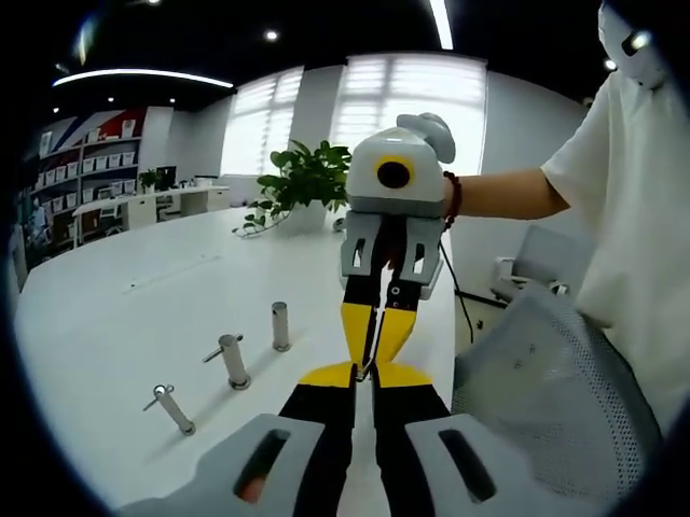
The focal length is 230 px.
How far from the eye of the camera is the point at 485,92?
5.504 ft

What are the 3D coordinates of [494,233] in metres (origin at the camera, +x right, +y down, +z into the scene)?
(1.365, -0.296, 2.022)

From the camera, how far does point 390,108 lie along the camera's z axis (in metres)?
2.159

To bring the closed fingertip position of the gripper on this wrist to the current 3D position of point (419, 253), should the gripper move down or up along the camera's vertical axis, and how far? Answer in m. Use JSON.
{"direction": "up", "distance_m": 0.065}

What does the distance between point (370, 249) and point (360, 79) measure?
3035 millimetres

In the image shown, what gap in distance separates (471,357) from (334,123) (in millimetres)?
2870

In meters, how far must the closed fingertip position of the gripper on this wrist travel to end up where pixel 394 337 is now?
0.028

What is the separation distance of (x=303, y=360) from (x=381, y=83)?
293.8 centimetres

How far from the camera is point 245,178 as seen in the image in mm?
3191

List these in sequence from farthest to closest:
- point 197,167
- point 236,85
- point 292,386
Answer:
point 197,167, point 236,85, point 292,386

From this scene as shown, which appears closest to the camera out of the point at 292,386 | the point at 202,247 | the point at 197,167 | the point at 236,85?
the point at 292,386

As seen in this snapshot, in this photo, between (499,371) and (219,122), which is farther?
(219,122)

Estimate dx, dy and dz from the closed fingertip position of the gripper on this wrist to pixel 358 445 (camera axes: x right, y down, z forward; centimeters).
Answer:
(-0.5, 11.3, 4.7)

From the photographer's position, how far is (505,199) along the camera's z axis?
0.785ft

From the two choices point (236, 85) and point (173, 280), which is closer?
point (173, 280)

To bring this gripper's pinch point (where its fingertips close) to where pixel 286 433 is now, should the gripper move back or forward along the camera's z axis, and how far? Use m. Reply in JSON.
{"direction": "back", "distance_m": 0.064}

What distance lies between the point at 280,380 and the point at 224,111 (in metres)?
5.009

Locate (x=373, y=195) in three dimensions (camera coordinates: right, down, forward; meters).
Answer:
(0.010, -0.049, 0.163)

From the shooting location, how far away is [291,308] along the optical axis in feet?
1.212

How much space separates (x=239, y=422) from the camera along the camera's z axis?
0.516 feet

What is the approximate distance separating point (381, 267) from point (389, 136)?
9.7cm

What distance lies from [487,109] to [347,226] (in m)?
2.578

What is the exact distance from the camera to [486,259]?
83.24 inches

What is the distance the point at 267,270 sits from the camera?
48.8 centimetres

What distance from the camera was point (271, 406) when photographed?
0.187 m

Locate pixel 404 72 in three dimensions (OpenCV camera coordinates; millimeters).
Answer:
(530, -2239, 1964)

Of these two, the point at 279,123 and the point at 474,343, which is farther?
the point at 279,123
